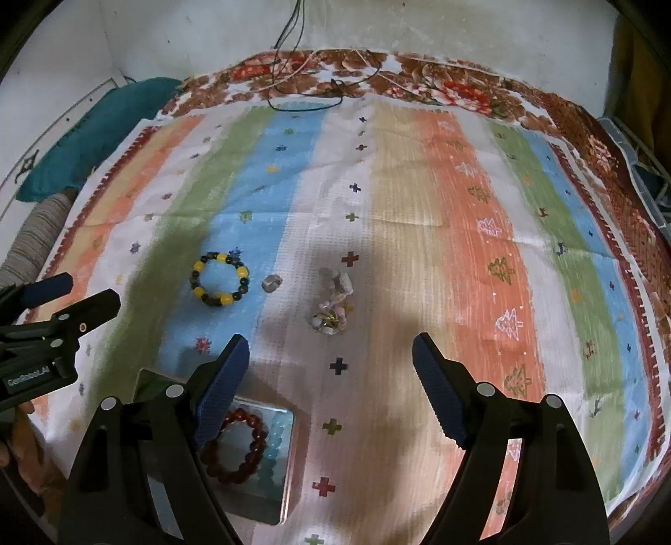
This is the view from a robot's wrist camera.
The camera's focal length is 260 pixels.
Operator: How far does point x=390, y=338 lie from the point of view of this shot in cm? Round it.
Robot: around 23 cm
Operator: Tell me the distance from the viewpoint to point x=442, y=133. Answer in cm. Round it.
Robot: around 42 cm
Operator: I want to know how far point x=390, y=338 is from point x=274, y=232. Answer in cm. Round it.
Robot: around 18 cm
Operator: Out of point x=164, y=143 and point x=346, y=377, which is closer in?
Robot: point x=346, y=377
